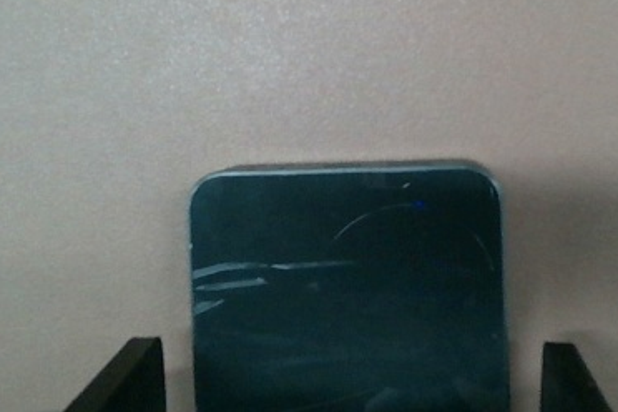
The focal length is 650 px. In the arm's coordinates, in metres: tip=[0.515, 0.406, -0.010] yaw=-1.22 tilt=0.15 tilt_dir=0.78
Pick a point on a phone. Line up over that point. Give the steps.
Phone: pixel (349, 339)
Going straight down, the gripper lands at: (358, 357)
Gap right in the picture ≈ 0.001 m
Gap up in the picture ≈ 0.010 m
Picture right, in the arm's axes = (cos(yaw), sin(yaw)) = (cos(-1.22), sin(-1.22)) = (0.344, -0.939)
Picture up, in the arm's axes = (-sin(yaw), cos(yaw)) = (0.939, 0.344)
Move = gap right × picture right + gap up × picture up = 0.001 × (0.344, -0.939) + 0.010 × (0.939, 0.344) = (0.010, 0.003) m
Goal = tip + move = (0.515, 0.406) + (0.010, 0.003) = (0.525, 0.409) m
Distance to move = √(0.010² + 0.003²) = 0.010 m
Already lined up (within 0.02 m)? 0.010 < 0.02, so yes
